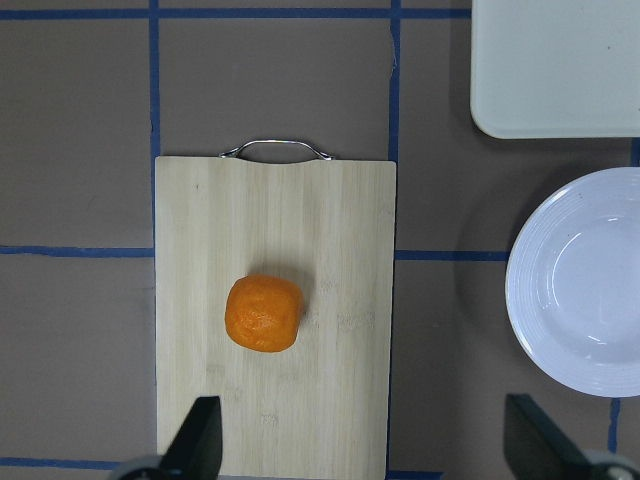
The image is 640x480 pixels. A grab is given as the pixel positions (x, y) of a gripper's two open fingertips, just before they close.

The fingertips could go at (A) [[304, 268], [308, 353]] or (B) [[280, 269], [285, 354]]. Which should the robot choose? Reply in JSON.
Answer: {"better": "B", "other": "slips"}

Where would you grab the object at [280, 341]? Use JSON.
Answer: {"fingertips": [[218, 304], [311, 318]]}

